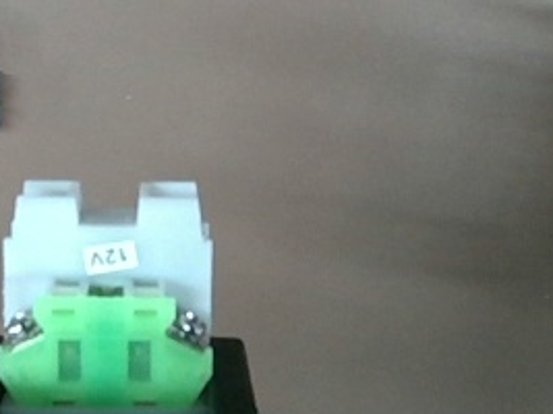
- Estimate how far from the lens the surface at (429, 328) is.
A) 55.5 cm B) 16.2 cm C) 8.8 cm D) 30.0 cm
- A
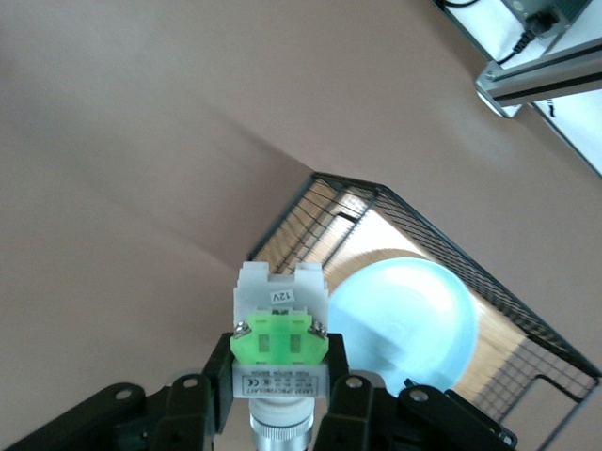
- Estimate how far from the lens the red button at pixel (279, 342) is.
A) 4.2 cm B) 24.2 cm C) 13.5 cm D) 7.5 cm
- C
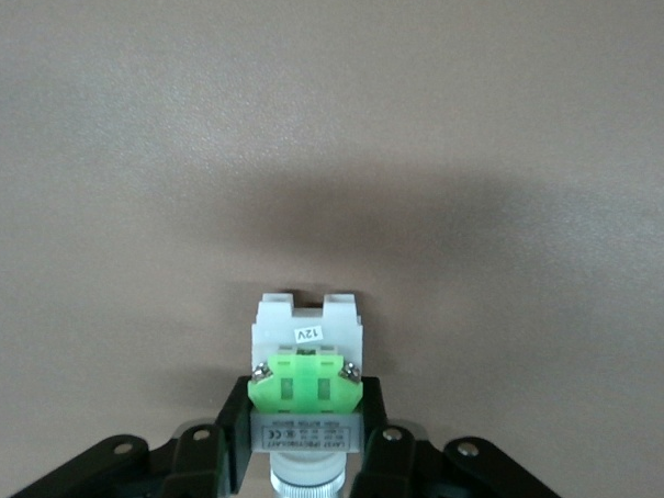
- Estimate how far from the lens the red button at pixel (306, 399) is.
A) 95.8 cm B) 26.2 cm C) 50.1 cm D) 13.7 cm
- D
